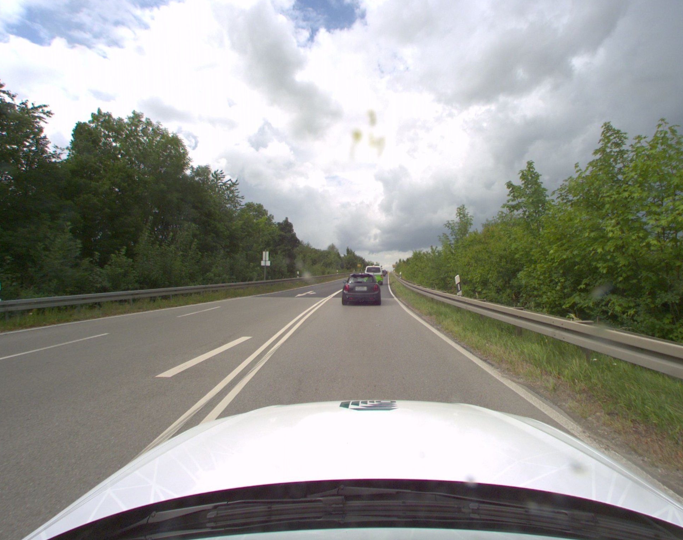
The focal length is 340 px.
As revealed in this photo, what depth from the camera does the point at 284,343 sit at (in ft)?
24.5

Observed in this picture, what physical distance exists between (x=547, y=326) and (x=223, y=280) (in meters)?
20.5

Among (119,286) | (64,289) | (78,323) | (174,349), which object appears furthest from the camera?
(119,286)

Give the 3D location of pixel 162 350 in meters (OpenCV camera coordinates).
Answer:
(-3.55, 1.60, 7.15)

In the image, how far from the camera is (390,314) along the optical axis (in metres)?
11.7

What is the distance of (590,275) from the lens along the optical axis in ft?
22.7

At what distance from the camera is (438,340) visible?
23.9 feet

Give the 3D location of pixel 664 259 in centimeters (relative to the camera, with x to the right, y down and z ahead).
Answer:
(574, -17, 574)

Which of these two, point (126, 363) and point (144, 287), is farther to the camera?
point (144, 287)

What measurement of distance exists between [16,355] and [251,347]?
4.56m

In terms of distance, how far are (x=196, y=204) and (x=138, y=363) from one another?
72.4 ft

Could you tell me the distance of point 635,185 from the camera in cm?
596

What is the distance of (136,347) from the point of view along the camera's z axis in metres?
7.50

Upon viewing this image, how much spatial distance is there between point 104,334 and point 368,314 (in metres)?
7.48

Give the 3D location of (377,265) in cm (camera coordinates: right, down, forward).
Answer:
(398, -42, 3684)

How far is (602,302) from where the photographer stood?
6.65 metres

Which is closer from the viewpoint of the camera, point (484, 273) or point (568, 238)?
point (568, 238)

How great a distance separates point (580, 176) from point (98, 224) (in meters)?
26.2

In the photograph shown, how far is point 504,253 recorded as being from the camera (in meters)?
11.2

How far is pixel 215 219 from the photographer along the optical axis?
110 ft

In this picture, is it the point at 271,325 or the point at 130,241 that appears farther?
the point at 130,241

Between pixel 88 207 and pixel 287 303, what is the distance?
12700mm

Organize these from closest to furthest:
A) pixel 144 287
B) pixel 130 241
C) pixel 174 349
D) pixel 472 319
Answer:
pixel 174 349
pixel 472 319
pixel 144 287
pixel 130 241
